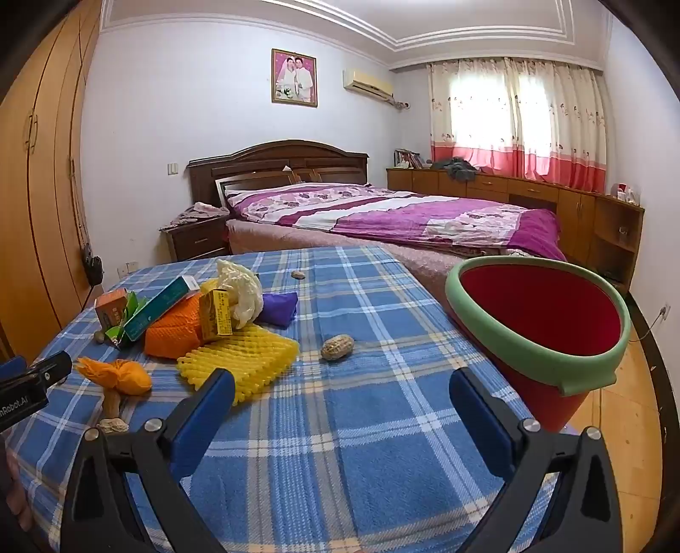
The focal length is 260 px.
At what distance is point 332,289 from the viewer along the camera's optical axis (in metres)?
0.33

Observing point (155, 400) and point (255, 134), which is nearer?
point (155, 400)

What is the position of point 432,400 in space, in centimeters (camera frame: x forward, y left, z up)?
(15.9, -6.1, -7.1)

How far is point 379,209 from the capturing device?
1.44m

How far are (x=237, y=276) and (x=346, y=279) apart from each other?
16.4cm

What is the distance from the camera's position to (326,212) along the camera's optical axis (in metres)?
1.35

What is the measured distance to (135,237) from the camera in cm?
147.7

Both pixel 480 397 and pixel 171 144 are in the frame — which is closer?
pixel 480 397

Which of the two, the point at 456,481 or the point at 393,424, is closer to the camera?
the point at 456,481

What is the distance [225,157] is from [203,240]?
0.78 m

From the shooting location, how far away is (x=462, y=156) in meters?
2.83

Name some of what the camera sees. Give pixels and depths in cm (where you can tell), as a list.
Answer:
- peanut (337, 347): 20.2 cm
- yellow net (242, 362)
- purple wad (279, 309): 25.5 cm
- white foam net (242, 289)
- purple quilt (404, 217): 92.5 cm

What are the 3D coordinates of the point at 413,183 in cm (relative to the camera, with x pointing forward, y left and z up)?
(314.3, -96.1, 148.4)

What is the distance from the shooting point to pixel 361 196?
7.047ft

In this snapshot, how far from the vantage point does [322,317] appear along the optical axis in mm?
268

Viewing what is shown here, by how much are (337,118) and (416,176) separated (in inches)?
50.25

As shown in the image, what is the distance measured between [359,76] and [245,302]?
132.69 inches

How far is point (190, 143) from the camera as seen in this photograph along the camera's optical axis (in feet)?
5.12
